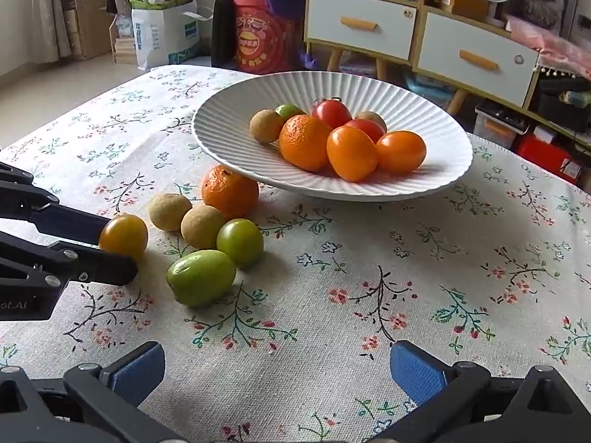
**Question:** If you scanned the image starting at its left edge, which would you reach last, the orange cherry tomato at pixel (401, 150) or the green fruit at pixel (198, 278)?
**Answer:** The orange cherry tomato.

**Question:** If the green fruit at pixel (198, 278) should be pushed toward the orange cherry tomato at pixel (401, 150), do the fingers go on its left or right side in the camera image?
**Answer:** Left.

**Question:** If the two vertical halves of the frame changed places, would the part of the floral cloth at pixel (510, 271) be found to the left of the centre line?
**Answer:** Yes.

